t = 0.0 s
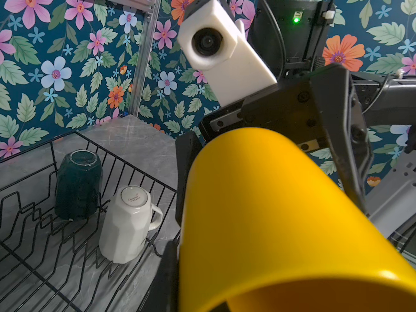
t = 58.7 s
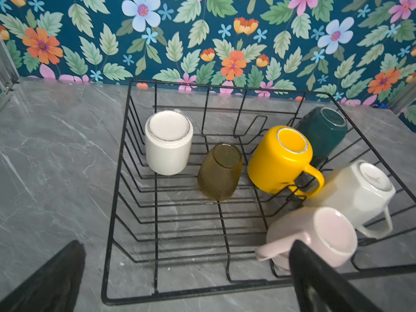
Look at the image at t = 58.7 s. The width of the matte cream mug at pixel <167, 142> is 0.077 m.
